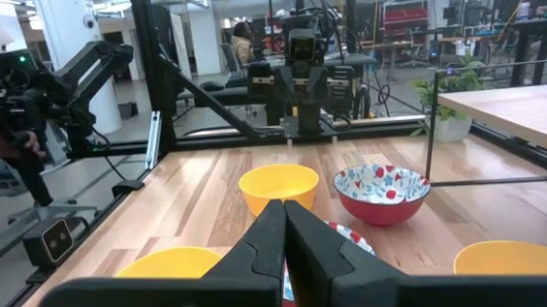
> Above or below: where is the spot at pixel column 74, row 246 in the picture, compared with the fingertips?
below
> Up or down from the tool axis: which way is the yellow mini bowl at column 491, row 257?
down
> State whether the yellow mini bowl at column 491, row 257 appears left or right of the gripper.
right
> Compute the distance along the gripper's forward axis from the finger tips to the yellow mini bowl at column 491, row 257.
14.4 cm
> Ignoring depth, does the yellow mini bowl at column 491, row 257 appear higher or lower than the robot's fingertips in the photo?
lower
